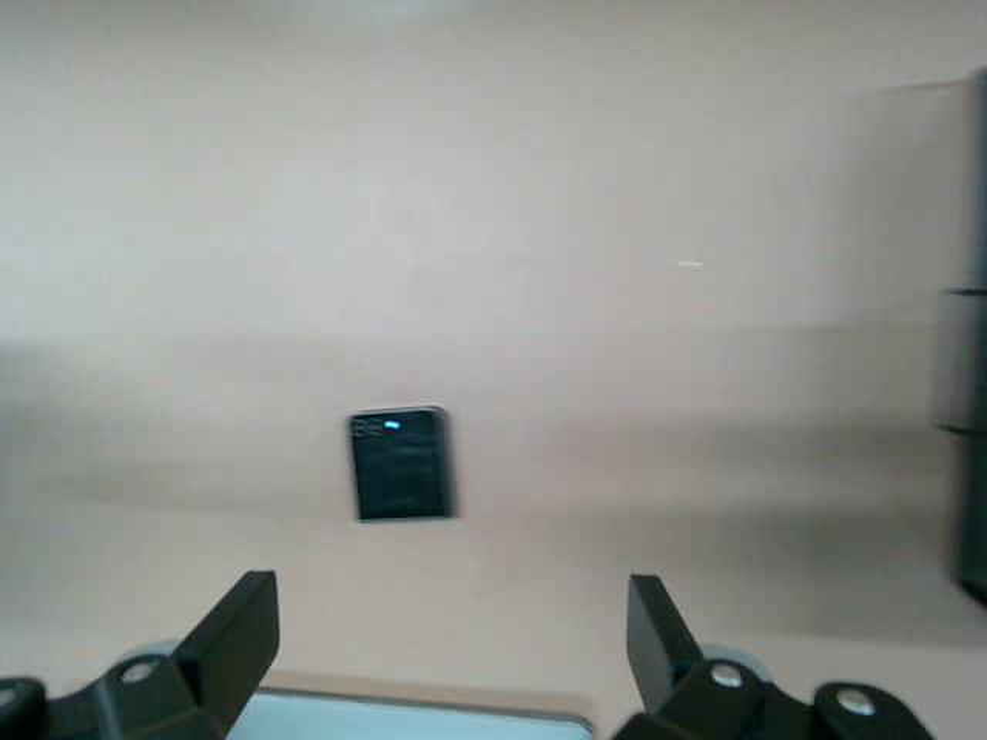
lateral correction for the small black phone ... 60 millimeters left.
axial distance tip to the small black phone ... 282 millimeters.
